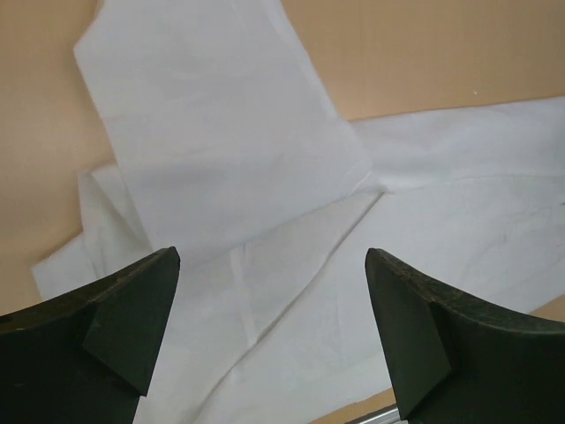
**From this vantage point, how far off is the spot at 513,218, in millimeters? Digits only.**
398

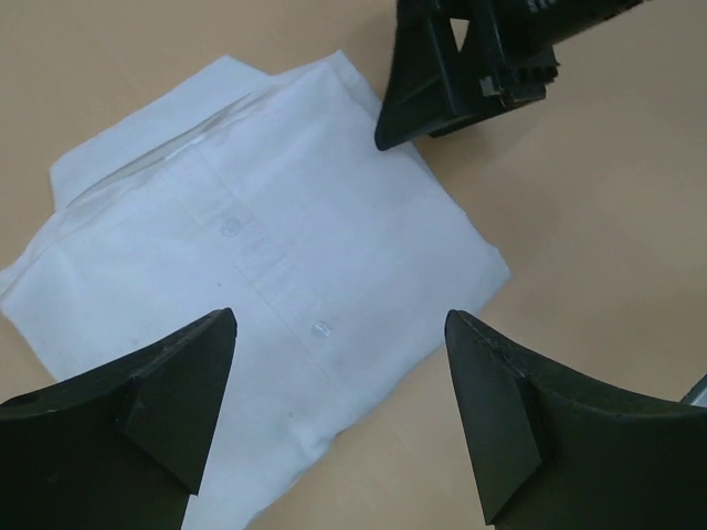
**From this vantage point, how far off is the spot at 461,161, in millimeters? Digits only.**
343

